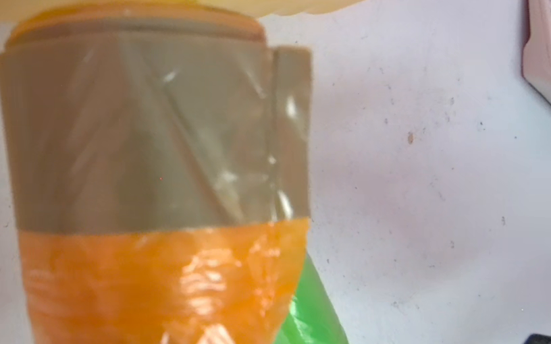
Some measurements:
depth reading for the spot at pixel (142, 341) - 0.059 m
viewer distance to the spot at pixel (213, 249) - 0.063 m
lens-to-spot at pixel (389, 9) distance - 0.334 m
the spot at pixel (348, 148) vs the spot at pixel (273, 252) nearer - The spot at pixel (273, 252)
